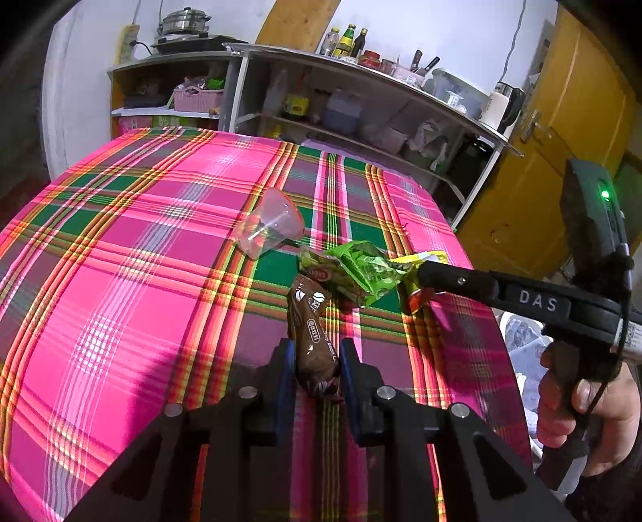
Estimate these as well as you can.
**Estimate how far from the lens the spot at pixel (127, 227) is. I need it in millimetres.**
It's roughly 161 millimetres from the lens.

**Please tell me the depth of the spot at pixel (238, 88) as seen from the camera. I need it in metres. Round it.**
It's 0.67 metres away.

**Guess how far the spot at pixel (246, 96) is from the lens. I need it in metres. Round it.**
0.78 metres from the camera.

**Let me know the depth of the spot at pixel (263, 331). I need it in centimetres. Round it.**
It's about 14 centimetres away.

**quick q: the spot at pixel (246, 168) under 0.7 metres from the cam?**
yep

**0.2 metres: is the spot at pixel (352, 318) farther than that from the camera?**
nope

